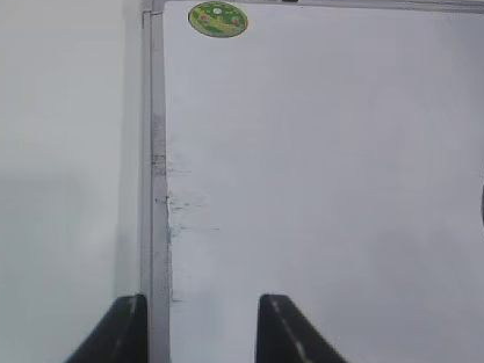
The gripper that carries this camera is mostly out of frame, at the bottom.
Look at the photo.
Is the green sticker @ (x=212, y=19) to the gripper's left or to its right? right
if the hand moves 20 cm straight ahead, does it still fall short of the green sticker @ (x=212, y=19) yes
